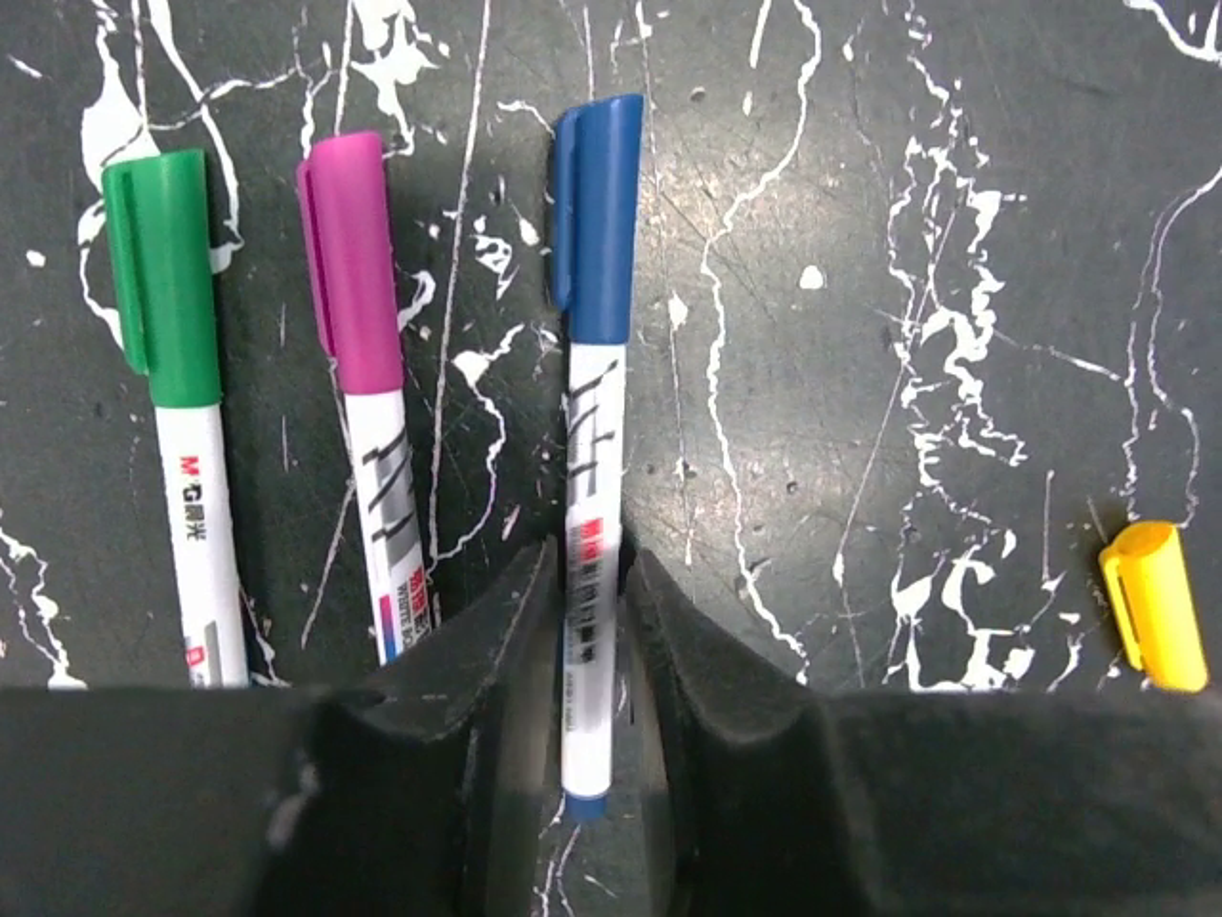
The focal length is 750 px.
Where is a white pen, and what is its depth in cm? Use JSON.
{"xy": [596, 170], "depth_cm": 12.1}
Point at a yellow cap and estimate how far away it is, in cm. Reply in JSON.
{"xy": [1142, 562], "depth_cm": 15.8}
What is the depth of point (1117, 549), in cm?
16.3
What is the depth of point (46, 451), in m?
0.133
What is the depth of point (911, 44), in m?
0.134
